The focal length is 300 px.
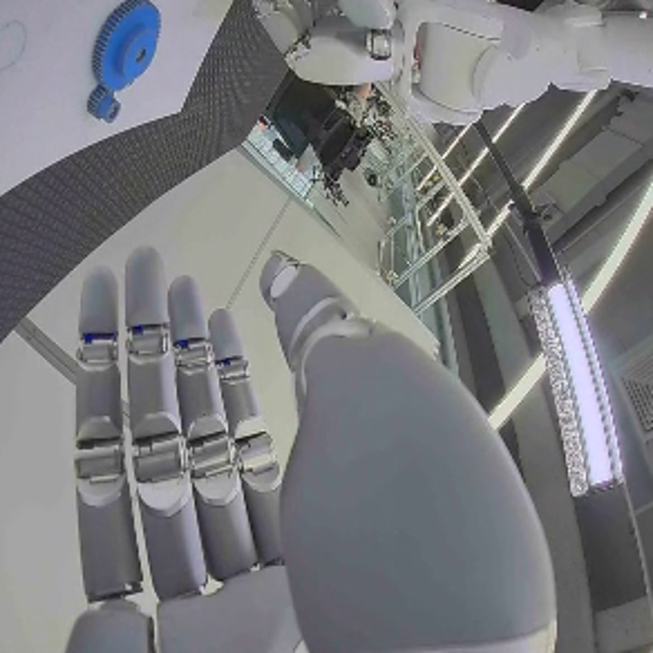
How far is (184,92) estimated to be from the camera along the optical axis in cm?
31.0

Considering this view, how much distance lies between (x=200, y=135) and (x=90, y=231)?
0.236m

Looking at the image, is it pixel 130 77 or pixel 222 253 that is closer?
pixel 130 77

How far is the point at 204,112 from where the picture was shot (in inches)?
16.00

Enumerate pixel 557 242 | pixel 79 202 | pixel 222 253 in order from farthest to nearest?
pixel 557 242 → pixel 222 253 → pixel 79 202

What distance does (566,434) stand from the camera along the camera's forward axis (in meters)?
0.500

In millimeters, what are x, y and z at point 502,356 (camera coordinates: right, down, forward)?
(1717, 189, 2692)

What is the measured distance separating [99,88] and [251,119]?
0.545 m

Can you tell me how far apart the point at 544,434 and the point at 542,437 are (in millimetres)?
26

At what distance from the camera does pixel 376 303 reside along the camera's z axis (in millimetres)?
1549

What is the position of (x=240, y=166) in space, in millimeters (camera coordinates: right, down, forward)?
(-391, -607, 1331)

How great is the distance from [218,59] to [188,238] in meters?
1.039

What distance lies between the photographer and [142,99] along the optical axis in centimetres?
24.2

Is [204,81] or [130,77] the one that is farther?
[204,81]

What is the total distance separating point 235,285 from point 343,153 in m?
1.228

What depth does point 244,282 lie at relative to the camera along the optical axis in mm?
1382

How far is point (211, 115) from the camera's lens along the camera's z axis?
1.424ft

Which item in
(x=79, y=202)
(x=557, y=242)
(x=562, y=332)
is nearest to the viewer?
(x=79, y=202)

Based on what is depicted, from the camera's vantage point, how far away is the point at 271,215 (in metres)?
1.413

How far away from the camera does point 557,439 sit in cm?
205.6

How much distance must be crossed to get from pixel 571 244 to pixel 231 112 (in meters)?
3.644

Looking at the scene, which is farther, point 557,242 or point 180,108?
point 557,242

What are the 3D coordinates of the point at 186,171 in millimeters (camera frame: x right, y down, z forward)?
(-251, -236, 504)
